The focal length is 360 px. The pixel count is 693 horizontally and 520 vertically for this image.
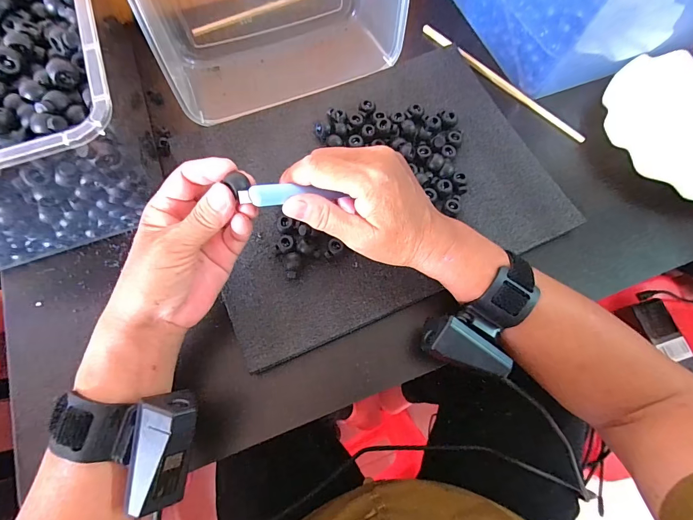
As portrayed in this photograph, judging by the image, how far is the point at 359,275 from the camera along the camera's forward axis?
1.065ft

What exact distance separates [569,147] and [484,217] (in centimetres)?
14.8

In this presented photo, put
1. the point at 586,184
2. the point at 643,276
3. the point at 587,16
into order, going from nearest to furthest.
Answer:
the point at 587,16, the point at 643,276, the point at 586,184

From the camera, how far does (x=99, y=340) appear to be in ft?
0.772

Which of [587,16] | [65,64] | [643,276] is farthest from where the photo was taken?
[643,276]

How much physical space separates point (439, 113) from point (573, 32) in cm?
12.9

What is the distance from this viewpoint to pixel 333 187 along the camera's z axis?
0.242m

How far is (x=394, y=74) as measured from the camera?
403mm

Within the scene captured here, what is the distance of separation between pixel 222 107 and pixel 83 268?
211 mm

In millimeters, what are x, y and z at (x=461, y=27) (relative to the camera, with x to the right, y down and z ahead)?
(145, -292, 452)

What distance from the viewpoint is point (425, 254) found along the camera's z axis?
0.264 meters

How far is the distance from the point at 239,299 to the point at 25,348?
18.6cm

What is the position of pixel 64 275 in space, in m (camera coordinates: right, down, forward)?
(-0.259, 0.014, 0.331)

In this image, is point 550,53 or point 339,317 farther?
point 550,53

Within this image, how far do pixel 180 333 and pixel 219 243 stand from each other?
70 millimetres

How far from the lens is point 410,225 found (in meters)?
0.252

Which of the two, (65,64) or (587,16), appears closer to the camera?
(65,64)

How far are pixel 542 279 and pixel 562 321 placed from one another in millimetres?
33

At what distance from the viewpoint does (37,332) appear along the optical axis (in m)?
0.313

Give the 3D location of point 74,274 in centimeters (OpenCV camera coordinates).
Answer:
(-25.0, 1.3, 33.1)

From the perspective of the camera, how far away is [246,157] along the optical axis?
364mm

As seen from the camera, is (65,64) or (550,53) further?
(550,53)

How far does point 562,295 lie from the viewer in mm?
278
